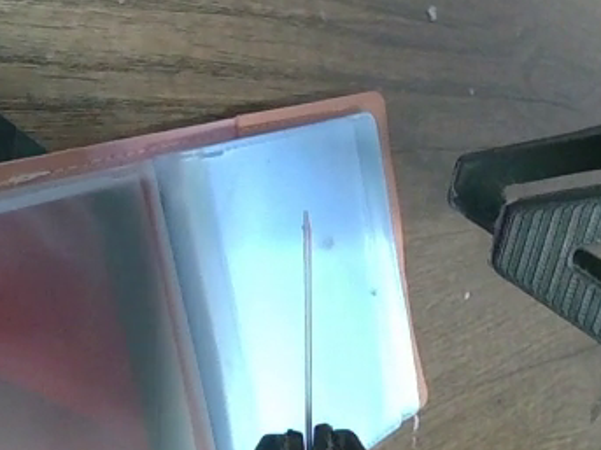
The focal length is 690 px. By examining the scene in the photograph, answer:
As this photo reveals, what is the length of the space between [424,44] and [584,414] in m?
0.202

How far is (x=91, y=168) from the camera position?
147 mm

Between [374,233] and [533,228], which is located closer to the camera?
[533,228]

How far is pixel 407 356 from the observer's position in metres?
0.211

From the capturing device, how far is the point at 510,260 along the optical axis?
5.50 inches

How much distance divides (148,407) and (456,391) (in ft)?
0.449

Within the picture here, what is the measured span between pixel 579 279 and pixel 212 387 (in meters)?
0.086

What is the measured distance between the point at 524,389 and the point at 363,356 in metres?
0.123

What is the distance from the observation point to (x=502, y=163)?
0.597 ft

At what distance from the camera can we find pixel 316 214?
18.6 cm

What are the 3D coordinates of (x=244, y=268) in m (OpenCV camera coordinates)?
(-0.014, 0.011, 0.171)

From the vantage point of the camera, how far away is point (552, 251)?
0.137 meters

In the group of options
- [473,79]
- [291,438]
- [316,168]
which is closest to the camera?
[291,438]

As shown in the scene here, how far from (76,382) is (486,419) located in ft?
0.587

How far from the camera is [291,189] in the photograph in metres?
0.180

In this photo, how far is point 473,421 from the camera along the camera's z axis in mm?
260

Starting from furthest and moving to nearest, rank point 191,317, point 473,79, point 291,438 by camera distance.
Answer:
point 473,79 → point 191,317 → point 291,438

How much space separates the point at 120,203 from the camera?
0.148 meters

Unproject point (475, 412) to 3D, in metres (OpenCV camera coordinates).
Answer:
(0.067, 0.072, 0.261)

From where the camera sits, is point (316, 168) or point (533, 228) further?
point (316, 168)

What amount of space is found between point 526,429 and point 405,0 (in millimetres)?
183

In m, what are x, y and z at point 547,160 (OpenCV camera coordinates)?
(0.066, -0.017, 0.182)

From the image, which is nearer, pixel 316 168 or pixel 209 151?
pixel 209 151
